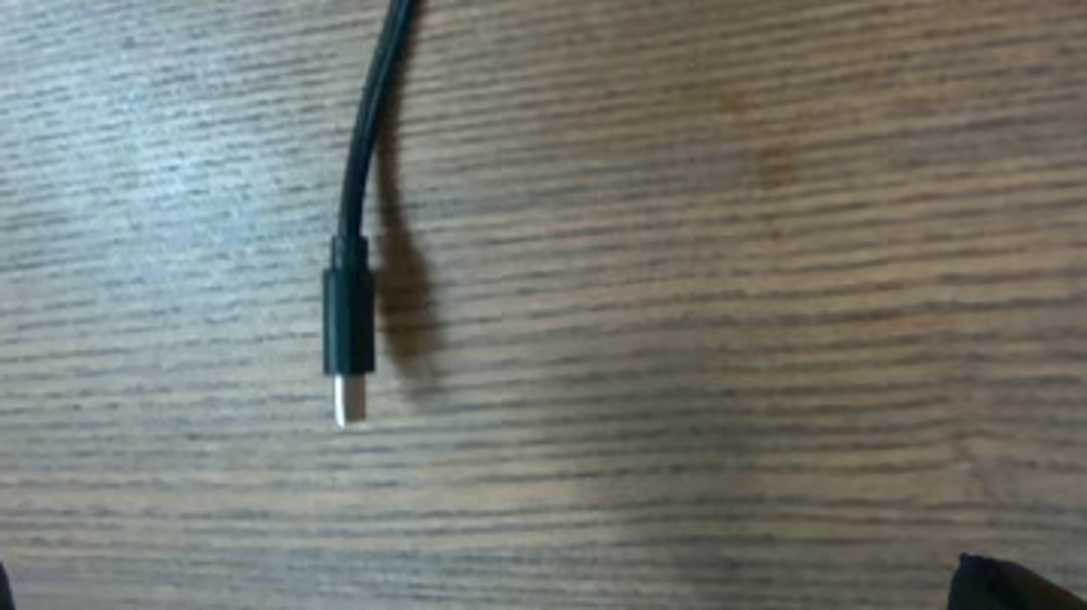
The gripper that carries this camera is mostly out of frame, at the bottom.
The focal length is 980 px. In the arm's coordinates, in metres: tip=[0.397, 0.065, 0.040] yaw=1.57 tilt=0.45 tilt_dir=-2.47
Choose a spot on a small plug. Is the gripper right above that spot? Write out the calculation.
Small plug: pixel (351, 279)
Where the gripper would land: (593, 454)
Gap right in the picture ≈ -0.036 m
Gap up in the picture ≈ 0.025 m
Picture right, in the arm's axes = (cos(yaw), sin(yaw)) = (cos(1.57), sin(1.57)) = (0.001, 1.000)
Picture up, in the arm's axes = (-sin(yaw), cos(yaw)) = (-1.000, 0.001)
Move = gap right × picture right + gap up × picture up = -0.036 × (0.001, 1.000) + 0.025 × (-1.000, 0.001) = (-0.025, -0.036) m
Goal = tip + move = (0.397, 0.065) + (-0.025, -0.036) = (0.372, 0.029) m
Distance to move = √((-0.025)² + (-0.036)²) = 0.044 m
Lined up (within 0.02 m)? 0.044 ≥ 0.02, so no
